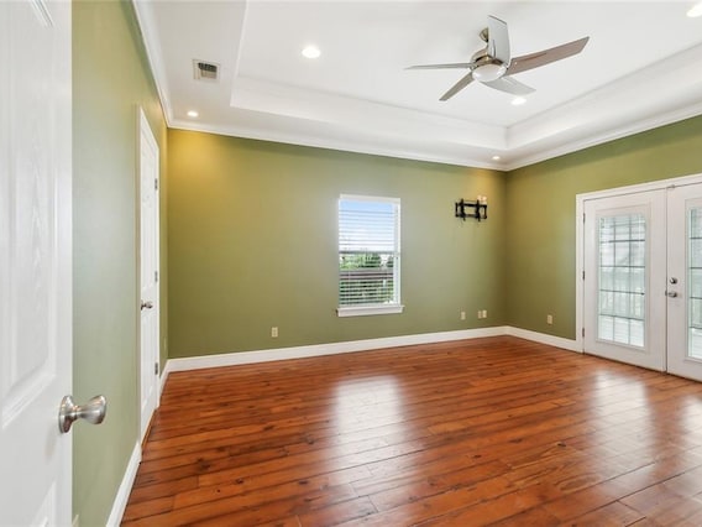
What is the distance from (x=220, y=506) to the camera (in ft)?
6.24

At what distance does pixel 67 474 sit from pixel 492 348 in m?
5.16

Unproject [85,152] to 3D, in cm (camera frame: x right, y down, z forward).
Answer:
(-101, -42, 141)

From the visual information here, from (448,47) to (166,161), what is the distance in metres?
3.12

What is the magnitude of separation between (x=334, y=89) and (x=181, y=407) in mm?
3553

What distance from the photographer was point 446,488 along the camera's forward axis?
2033mm

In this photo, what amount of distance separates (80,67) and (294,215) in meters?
3.33

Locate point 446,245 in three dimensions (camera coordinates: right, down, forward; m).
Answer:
(1.50, -0.28, 5.63)

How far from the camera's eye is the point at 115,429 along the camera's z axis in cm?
183

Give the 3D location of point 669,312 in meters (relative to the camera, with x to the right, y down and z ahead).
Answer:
(3.56, 0.55, 3.98)

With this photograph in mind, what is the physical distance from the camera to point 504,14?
2801mm

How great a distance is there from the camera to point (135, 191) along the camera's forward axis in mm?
2293

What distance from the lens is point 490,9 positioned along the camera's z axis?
8.99 feet

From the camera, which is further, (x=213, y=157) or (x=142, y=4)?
(x=213, y=157)

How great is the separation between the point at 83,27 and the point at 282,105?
280 cm

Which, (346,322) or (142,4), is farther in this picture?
(346,322)

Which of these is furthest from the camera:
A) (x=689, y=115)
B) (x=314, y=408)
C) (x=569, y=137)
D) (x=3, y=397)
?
(x=569, y=137)

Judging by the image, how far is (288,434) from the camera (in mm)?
2651

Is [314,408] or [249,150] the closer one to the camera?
[314,408]

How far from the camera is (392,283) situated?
530cm

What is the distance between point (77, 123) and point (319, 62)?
270 centimetres

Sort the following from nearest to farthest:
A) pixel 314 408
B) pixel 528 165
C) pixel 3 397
pixel 3 397, pixel 314 408, pixel 528 165

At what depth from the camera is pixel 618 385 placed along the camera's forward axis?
3.64 metres
